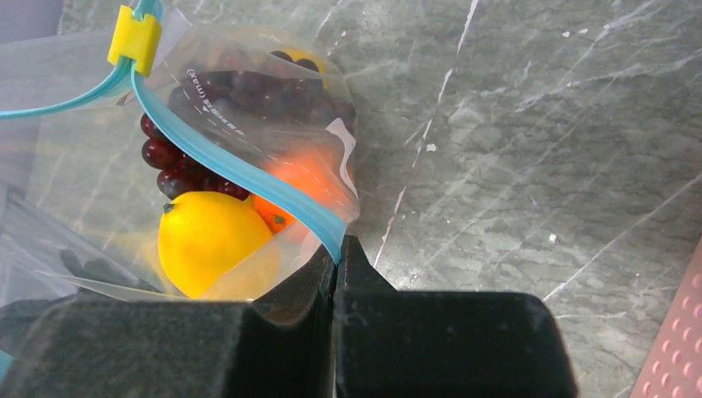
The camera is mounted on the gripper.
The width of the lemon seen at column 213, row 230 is 5.9cm.
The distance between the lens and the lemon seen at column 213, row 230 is 20.5cm.
